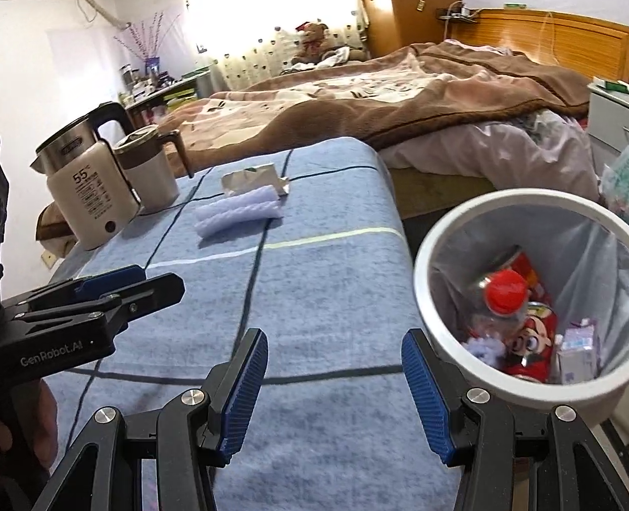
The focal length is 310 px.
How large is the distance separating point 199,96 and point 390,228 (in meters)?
2.48

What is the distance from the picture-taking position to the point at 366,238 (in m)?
0.30

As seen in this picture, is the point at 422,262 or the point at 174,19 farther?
the point at 174,19

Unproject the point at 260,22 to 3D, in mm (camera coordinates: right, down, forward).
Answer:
(-510, -2068, 2179)

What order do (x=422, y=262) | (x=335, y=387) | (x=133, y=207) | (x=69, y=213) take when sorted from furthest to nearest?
(x=133, y=207) → (x=69, y=213) → (x=422, y=262) → (x=335, y=387)

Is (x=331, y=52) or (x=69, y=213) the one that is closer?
(x=69, y=213)

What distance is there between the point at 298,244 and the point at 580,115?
105.9 centimetres

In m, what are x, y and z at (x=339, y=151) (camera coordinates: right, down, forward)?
(0.039, -0.170, 0.490)

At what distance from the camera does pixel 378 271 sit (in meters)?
0.27

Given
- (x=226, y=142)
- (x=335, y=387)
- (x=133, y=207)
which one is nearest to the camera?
(x=335, y=387)

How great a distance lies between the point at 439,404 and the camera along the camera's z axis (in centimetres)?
7.1

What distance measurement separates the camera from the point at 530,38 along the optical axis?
0.98 meters

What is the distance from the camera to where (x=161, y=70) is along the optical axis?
2246 millimetres

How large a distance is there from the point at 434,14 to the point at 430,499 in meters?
2.46

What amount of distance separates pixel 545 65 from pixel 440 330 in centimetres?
133.8

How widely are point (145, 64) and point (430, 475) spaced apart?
317.5 centimetres

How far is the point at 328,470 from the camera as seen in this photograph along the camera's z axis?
15.1 cm

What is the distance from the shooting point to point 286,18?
2178 mm

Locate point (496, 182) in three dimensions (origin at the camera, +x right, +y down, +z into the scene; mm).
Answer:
(479, -197, 708)

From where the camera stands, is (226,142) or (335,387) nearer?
(335,387)

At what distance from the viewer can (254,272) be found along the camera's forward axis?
0.994ft

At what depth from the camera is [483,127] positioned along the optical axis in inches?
25.49

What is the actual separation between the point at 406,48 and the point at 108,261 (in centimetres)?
205.4
